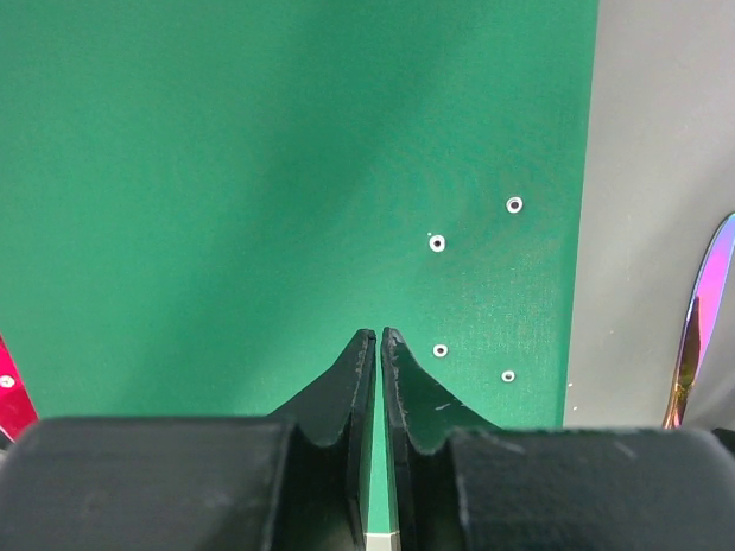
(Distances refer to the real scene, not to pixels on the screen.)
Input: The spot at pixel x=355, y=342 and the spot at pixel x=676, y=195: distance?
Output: Roughly 9.4 inches
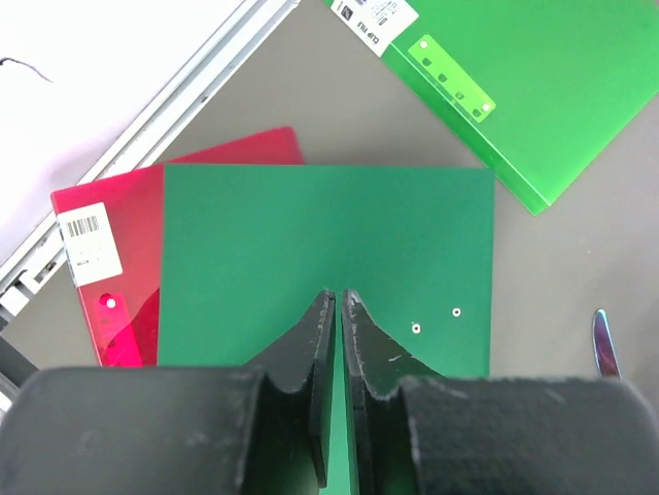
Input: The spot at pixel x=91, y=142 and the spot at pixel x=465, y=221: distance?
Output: Roughly 14.7 inches
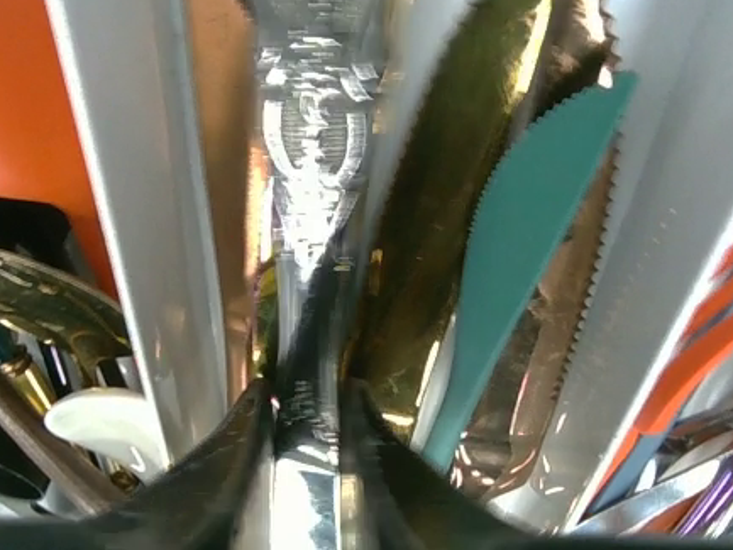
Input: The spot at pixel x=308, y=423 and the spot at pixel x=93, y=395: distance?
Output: Roughly 1.7 inches
